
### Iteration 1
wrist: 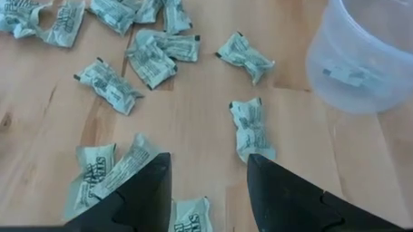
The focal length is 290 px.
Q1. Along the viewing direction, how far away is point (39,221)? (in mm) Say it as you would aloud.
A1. one hundred eighty-four millimetres


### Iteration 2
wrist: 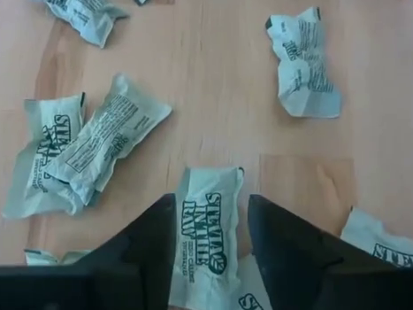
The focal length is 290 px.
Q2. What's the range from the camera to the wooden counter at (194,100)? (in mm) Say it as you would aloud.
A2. one hundred thirty-eight millimetres

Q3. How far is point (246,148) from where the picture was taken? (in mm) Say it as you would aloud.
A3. one hundred thirty-four millimetres

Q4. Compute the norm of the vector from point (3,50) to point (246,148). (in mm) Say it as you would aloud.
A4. one hundred thirty-two millimetres

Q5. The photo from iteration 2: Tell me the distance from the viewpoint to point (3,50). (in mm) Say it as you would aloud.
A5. one hundred thirty-nine millimetres


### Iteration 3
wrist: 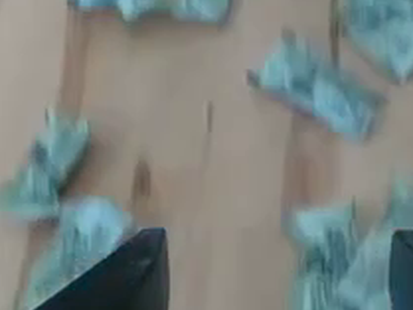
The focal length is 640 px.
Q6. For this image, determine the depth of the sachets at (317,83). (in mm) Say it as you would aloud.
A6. two hundred sixty-seven millimetres

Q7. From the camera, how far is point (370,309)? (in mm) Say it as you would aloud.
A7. two hundred nineteen millimetres

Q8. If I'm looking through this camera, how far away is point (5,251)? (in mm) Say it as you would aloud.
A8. two hundred seventy-four millimetres

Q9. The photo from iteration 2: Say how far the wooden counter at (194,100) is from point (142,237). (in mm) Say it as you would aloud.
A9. eighty-three millimetres


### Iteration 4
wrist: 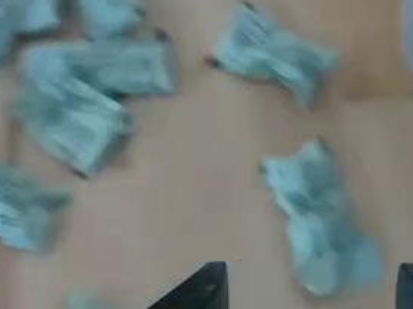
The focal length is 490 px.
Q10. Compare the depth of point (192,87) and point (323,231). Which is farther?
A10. point (192,87)

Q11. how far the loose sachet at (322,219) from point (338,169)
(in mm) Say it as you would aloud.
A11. twenty-seven millimetres

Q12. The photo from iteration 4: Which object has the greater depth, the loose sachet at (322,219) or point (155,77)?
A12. point (155,77)


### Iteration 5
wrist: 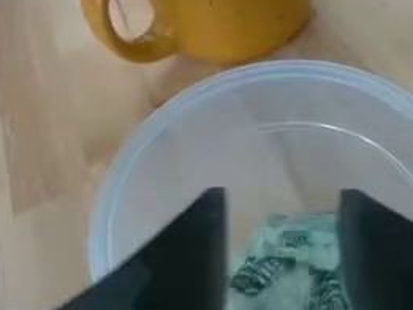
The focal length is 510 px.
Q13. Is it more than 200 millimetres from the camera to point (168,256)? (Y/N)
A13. N


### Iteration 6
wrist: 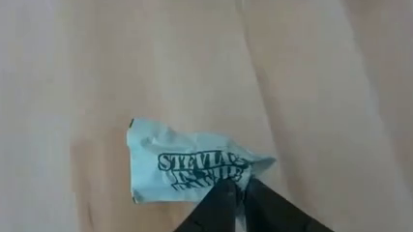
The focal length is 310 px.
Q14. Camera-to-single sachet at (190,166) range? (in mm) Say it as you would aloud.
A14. one hundred ten millimetres

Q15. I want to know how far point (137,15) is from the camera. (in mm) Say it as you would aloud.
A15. one hundred fifty-one millimetres

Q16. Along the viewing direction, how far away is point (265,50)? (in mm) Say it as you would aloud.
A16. one hundred forty-two millimetres

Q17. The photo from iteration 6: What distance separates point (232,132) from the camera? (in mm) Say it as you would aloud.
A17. one hundred thirty-two millimetres

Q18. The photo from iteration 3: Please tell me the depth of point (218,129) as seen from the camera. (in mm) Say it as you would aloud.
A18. two hundred seventy-eight millimetres

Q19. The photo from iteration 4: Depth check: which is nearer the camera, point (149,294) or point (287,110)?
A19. point (149,294)

